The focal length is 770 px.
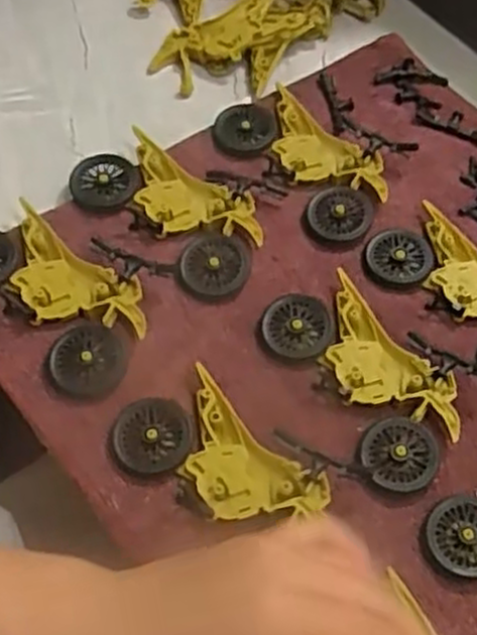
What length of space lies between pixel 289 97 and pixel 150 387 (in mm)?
214

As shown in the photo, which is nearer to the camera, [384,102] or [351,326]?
[351,326]

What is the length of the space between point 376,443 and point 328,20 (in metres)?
0.300

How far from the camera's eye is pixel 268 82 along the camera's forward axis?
1.622ft

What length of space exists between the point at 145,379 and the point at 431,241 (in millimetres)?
176

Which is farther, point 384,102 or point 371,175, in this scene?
point 384,102

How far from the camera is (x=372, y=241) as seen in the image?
0.427 m

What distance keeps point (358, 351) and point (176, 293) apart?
9.9cm

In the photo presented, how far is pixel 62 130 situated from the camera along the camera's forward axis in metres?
0.477

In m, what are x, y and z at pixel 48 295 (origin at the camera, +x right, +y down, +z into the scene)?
(-0.095, -0.011, 0.398)

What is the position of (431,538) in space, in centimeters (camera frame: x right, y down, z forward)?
(8.7, 9.9, 33.9)

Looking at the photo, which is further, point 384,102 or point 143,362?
point 384,102

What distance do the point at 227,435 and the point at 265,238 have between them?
0.120 metres

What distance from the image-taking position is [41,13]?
1.728ft

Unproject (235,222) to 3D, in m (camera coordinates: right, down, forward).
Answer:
(-0.001, -0.052, 0.425)

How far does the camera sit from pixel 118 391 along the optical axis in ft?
1.232

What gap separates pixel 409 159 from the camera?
1.506 ft

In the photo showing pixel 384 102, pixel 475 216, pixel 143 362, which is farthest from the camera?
pixel 384 102

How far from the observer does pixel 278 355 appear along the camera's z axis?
1.282 feet

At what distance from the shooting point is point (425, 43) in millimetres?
528

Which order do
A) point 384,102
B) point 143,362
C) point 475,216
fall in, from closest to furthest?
1. point 143,362
2. point 475,216
3. point 384,102

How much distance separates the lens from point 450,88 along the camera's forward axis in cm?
50.1

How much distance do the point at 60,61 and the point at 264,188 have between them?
0.172 metres
